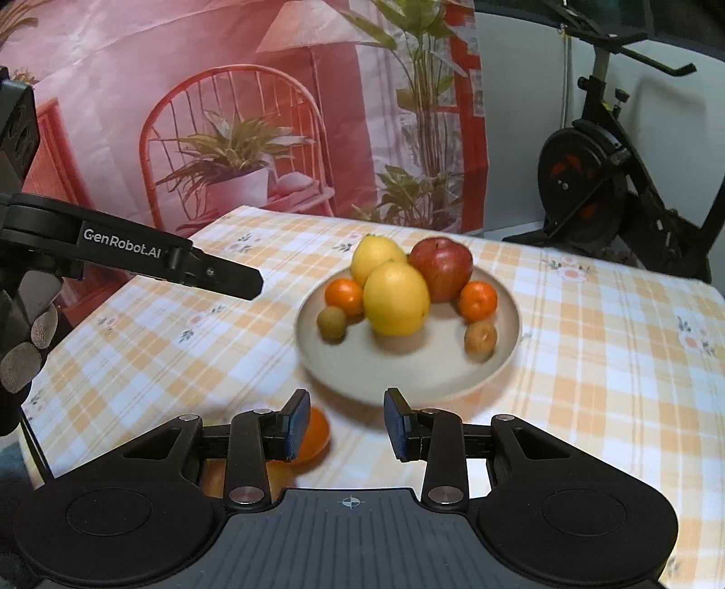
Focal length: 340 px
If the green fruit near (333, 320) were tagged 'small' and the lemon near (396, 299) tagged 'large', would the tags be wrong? No
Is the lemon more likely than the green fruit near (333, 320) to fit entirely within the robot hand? No
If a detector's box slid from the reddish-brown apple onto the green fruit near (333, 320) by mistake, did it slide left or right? Left
